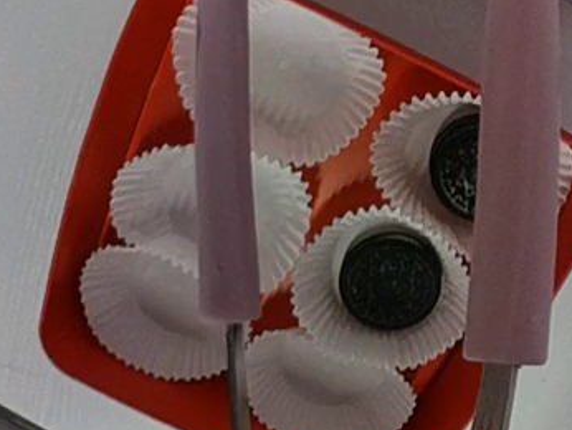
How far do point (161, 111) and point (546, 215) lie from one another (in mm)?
211

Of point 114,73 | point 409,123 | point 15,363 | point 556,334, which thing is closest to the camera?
point 114,73

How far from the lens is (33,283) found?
292 millimetres

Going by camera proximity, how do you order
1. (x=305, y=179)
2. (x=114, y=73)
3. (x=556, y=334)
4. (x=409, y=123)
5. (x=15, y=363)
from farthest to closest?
(x=15, y=363), (x=556, y=334), (x=305, y=179), (x=409, y=123), (x=114, y=73)

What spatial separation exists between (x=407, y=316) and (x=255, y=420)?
0.089 metres

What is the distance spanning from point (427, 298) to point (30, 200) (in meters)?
0.203

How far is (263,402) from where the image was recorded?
0.262 meters

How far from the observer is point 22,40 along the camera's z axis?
0.249 metres

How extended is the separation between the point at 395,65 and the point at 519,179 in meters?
0.165

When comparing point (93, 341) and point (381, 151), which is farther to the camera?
point (93, 341)

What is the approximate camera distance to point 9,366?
315 mm

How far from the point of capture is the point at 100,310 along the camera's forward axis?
26.3cm

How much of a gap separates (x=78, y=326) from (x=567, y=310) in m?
0.239

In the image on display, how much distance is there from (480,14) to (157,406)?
0.222m

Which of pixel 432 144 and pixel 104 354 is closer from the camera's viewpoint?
pixel 432 144

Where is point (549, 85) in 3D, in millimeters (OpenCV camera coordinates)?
(32, -16, 63)

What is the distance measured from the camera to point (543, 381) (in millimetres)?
270

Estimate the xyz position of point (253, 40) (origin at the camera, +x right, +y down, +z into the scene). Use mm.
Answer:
(-14, -68, 214)

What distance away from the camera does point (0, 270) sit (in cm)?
29.3

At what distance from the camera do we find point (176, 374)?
0.262m

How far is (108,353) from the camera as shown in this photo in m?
0.261

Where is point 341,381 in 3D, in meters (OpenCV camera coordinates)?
(0.026, 0.082, 0.271)
